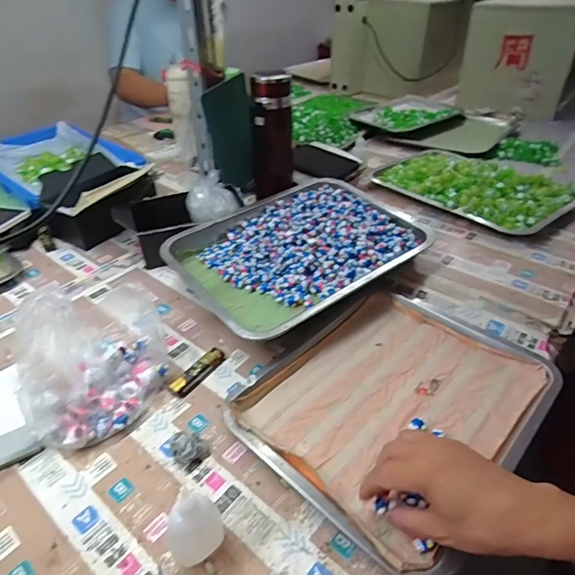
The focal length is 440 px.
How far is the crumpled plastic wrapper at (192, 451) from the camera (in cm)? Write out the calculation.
Edges: (170, 448), (210, 448)
Real span ≈ 4.0 cm
Span in pixels = 210 − 170 = 40 px
Distance from the camera = focal length × real span / span in pixels = 440 × 4.0 / 40 = 44.0 cm
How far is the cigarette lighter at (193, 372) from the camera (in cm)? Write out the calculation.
Edges: (173, 393), (222, 351)
Real span ≈ 7.8 cm
Span in pixels = √((222 − 173)² + (393 − 351)²) = 65 px
Distance from the camera = focal length × real span / span in pixels = 440 × 7.8 / 65 = 52.8 cm
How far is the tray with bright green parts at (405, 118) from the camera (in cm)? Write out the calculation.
Edges: (349, 117), (461, 113)
Real span ≈ 27.4 cm
Span in pixels = √((461 − 349)² + (117 − 113)²) = 112 px
Distance from the camera = focal length × real span / span in pixels = 440 × 27.4 / 112 = 107.6 cm
